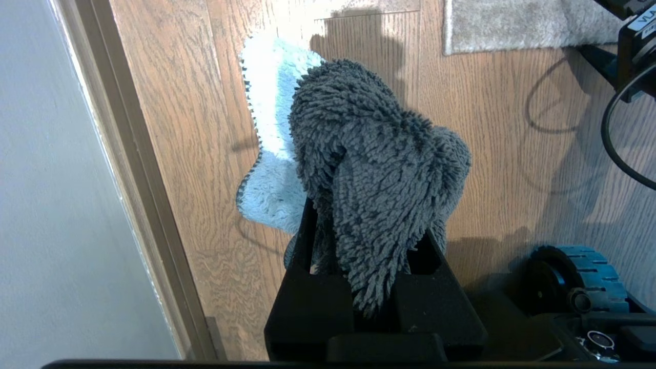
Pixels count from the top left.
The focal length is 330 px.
The depth of pixel (x=435, y=85) is eighteen inches.
The depth at pixel (x=38, y=65) is fourteen inches.
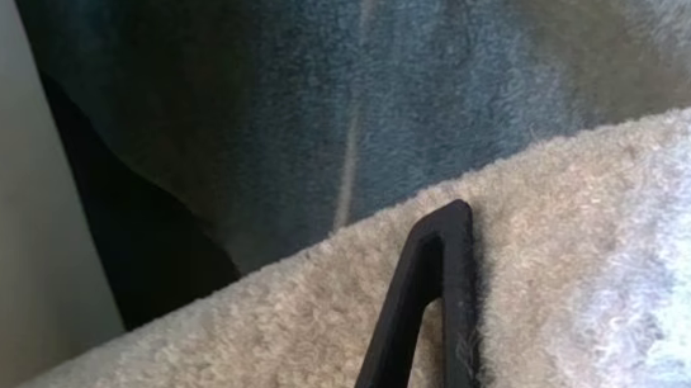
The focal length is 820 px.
The depth of pixel (x=571, y=75) is twelve inches.
The depth at pixel (x=367, y=114) is sixteen inches.
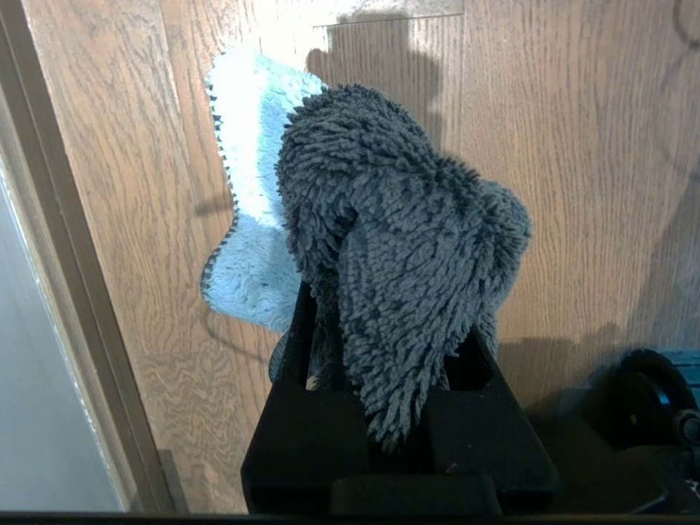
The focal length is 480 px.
The depth of pixel (x=6, y=426) is sixteen inches.
The depth at pixel (x=183, y=254) is twenty-one inches.
